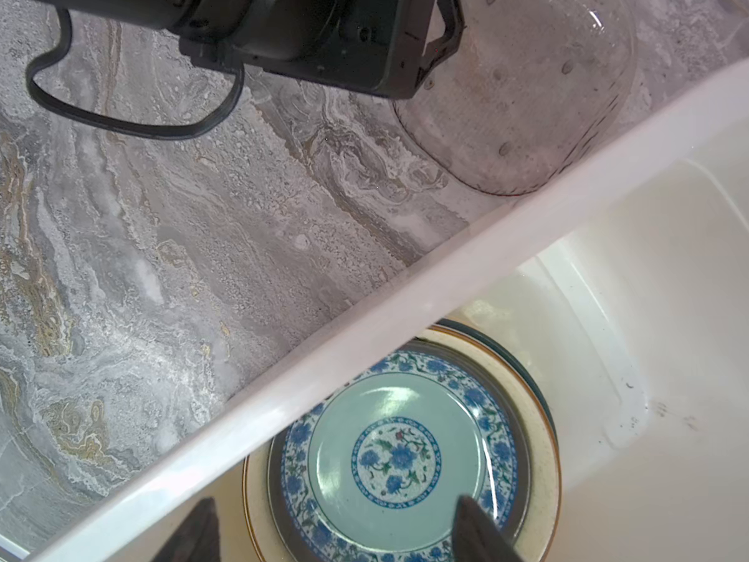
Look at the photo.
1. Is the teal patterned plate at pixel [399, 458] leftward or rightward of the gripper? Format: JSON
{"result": "right"}
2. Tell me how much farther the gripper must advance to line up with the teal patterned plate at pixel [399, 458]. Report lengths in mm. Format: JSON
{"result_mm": 122}
